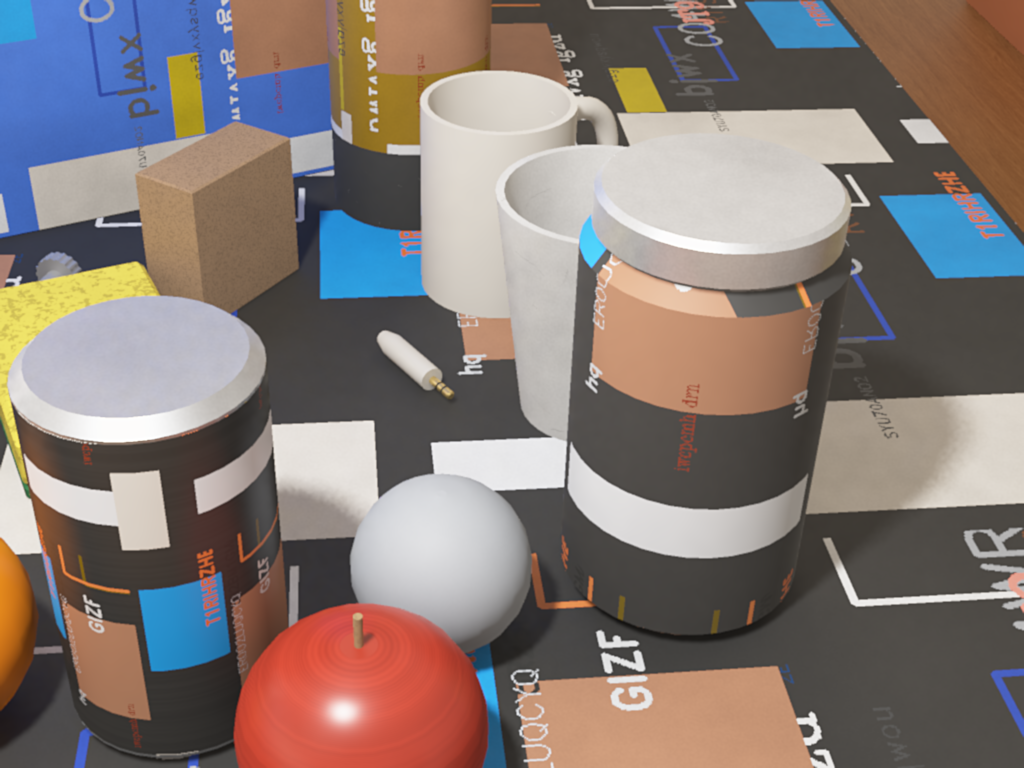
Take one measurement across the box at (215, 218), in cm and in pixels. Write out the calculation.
True size ≈ 6.9 cm
Edges: (141, 223), (294, 213)
Apparent size = √((294 - 141)² + (223 - 213)²) = 153 px
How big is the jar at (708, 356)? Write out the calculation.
True size ≈ 15.7 cm
Edges: (691, 634), (722, 134)
Apparent size = √((722 - 691)² + (634 - 134)²) = 501 px
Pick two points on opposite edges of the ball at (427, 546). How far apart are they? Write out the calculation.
True size ≈ 5.4 cm
Edges: (365, 517), (526, 592)
Apparent size = √((526 - 365)² + (592 - 517)²) = 178 px
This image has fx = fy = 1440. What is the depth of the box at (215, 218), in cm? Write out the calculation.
Depth = focal length · true size / apparent size = 1440 · 6.9 / 153 = 64.9 cm
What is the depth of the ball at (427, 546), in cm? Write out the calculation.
Depth = focal length · true size / apparent size = 1440 · 5.4 / 178 = 43.7 cm
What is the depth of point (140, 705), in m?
0.403
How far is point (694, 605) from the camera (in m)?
0.452
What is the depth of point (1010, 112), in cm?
269.8
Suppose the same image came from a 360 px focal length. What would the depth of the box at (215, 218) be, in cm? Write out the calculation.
Depth = focal length · true size / apparent size = 360 · 6.9 / 153 = 16.2 cm
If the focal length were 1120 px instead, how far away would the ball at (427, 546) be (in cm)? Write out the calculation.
Depth = focal length · true size / apparent size = 1120 · 5.4 / 178 = 34.0 cm
